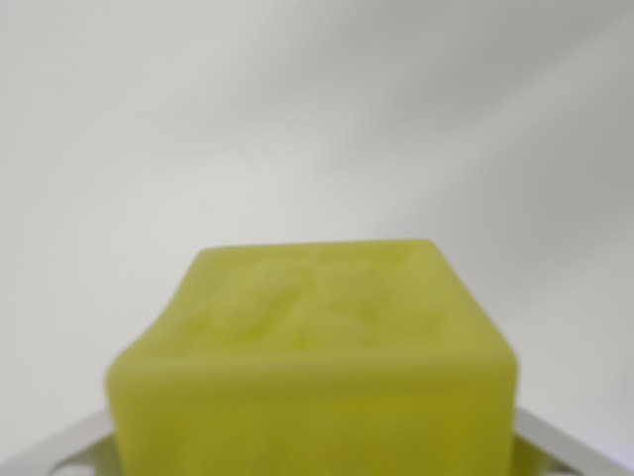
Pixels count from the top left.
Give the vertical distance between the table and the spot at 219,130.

Its height is 0.0 inches.

